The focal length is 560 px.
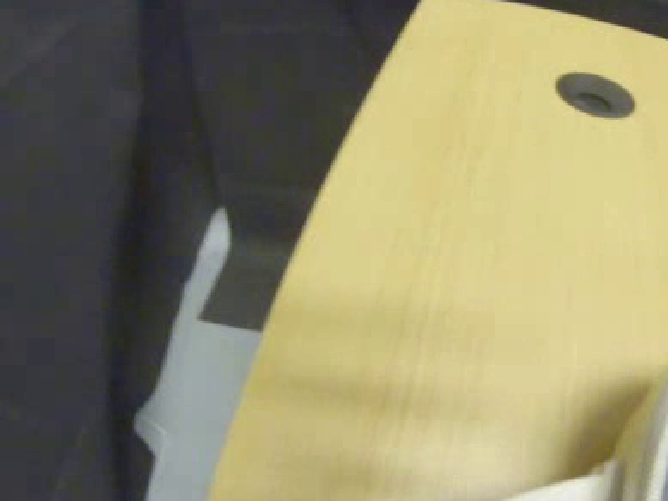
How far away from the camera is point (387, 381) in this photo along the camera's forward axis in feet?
0.876

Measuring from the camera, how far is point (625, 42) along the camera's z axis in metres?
0.490

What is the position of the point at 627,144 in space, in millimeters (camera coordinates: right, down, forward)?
(220, -104, 378)

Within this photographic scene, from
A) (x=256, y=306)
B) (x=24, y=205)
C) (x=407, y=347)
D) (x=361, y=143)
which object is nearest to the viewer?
(x=407, y=347)

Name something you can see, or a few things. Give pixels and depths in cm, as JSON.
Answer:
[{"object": "wooden counter", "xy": [516, 249], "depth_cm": 31.6}]

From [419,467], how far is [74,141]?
2.444 ft

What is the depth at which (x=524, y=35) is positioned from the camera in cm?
49.4

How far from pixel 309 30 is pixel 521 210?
25.52 inches

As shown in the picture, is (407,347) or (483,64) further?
(483,64)

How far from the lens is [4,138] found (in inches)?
24.28

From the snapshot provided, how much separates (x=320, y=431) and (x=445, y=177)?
0.205m

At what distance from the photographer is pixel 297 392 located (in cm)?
26.7

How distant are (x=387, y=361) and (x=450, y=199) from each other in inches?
5.23

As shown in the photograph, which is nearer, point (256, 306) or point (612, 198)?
point (612, 198)

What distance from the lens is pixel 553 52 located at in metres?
0.471

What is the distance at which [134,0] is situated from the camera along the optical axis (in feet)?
2.518

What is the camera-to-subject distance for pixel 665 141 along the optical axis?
15.01 inches

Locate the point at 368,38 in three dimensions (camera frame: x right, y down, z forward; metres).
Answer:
(0.041, -0.385, 0.814)
